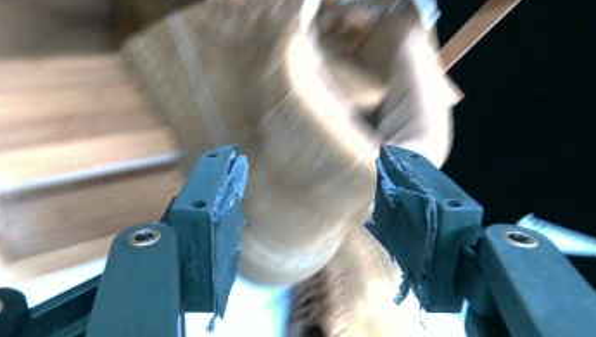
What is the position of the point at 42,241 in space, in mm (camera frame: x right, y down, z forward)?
(-239, 68, 336)

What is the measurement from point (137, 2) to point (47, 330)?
0.249m

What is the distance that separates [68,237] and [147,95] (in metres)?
0.189

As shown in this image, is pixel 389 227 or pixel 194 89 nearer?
pixel 389 227

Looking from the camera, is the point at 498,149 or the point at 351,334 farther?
the point at 498,149

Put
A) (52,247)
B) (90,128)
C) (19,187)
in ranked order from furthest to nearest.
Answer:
1. (52,247)
2. (90,128)
3. (19,187)

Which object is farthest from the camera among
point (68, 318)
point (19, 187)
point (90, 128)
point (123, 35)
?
point (123, 35)

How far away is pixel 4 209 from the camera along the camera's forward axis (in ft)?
1.097

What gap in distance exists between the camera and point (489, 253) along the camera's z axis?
69 mm

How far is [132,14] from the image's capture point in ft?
0.834

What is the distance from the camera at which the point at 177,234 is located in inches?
2.87

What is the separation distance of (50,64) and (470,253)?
0.265 meters

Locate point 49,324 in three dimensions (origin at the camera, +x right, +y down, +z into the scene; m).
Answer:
(-0.041, 0.025, 0.059)

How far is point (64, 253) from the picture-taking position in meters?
0.337

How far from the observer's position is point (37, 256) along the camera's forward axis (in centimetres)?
32.7

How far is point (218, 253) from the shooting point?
7.6 cm

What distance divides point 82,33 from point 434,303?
28.4cm

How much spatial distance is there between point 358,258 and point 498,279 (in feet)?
1.059

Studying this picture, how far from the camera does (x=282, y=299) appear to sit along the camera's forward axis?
16.64 inches

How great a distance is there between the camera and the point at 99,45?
25.8 centimetres

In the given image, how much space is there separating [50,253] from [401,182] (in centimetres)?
35.7

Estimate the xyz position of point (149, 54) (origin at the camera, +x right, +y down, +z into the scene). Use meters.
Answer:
(-0.102, -0.079, 0.249)
